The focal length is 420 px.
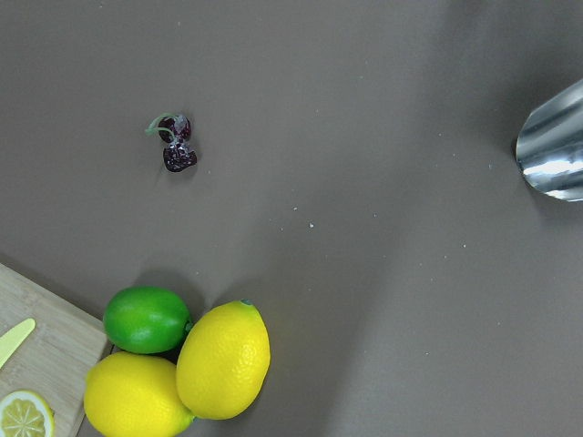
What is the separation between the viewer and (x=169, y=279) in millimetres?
368

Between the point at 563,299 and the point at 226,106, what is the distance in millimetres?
302

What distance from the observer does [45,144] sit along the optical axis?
15.81 inches

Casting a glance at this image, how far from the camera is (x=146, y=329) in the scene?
32.0 cm

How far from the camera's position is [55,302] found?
0.375 m

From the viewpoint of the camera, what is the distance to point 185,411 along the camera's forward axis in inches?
12.57

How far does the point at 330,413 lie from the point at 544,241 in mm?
208

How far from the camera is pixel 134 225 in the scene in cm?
37.8

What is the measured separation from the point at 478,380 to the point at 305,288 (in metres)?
0.145

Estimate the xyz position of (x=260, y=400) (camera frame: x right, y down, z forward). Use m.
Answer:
(-0.027, 0.151, 0.346)

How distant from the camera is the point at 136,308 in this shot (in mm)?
323

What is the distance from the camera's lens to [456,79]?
12.76 inches

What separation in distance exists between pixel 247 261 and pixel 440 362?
17.0 centimetres

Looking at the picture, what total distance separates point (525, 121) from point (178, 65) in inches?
11.38

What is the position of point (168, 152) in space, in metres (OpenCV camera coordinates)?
(-0.103, -0.054, 0.349)

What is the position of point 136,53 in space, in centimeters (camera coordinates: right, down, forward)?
(-14.3, -15.0, 38.5)

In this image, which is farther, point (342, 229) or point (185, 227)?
point (185, 227)

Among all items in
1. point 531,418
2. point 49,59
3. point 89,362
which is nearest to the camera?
point 531,418

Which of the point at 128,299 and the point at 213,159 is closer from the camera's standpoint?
the point at 128,299

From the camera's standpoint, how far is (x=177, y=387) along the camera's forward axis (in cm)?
30.8

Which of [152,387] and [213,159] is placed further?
[213,159]

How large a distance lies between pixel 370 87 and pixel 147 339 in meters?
0.263

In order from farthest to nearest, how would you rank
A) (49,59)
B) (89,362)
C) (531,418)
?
(49,59) > (89,362) > (531,418)
